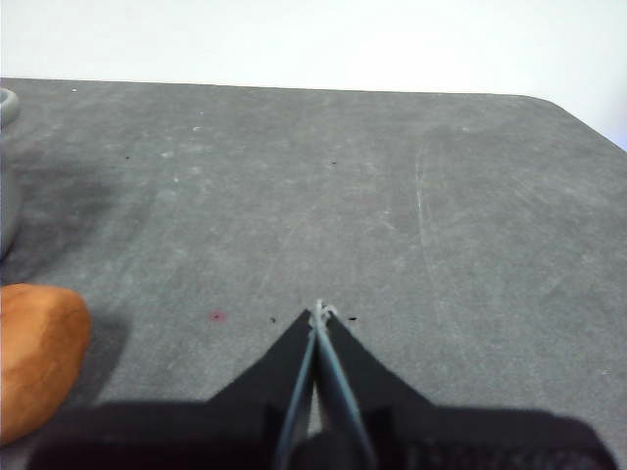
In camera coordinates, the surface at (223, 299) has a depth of 0.306 m.
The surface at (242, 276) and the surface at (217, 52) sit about 0.492 m from each other.
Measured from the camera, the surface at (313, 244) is 0.366 m away.
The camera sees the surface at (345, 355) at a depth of 0.098 m.
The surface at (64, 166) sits 0.456 m from the camera.
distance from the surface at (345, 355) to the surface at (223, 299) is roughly 0.221 m
